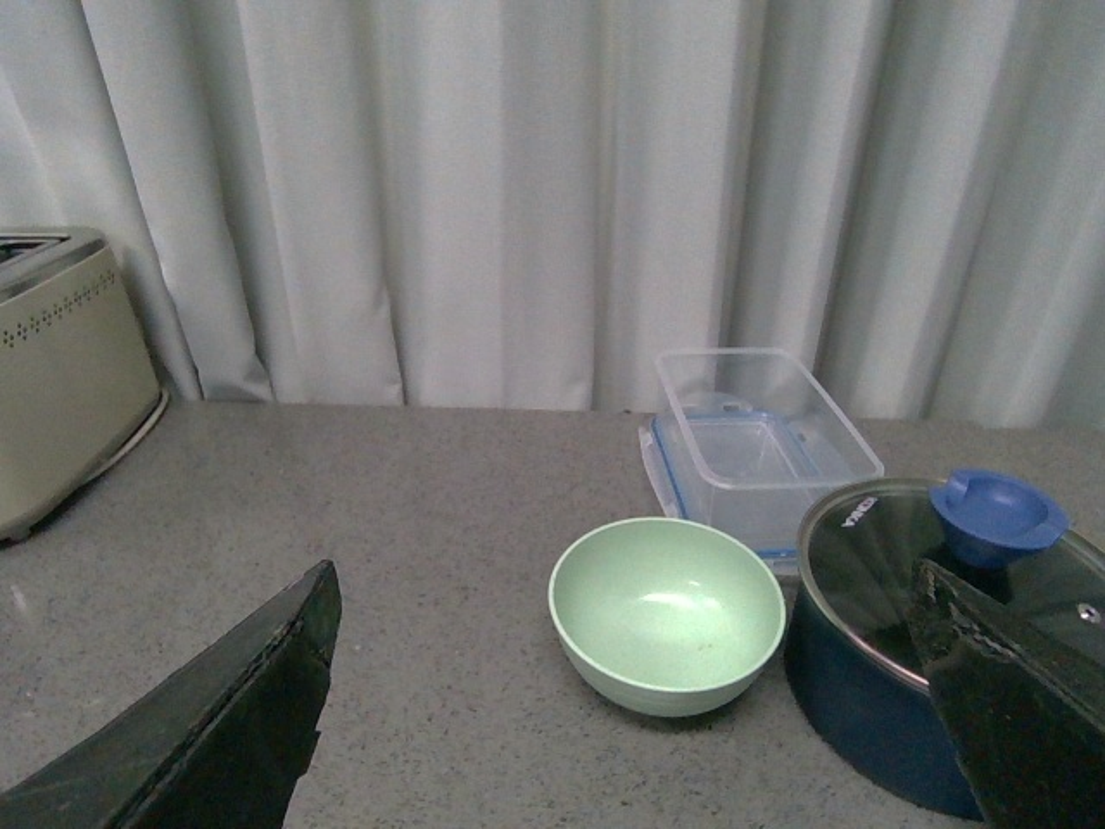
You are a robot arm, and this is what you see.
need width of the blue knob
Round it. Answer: roughly 0.05 metres
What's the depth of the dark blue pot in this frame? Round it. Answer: roughly 0.34 metres
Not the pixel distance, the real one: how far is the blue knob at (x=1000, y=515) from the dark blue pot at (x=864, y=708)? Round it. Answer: roughly 0.12 metres
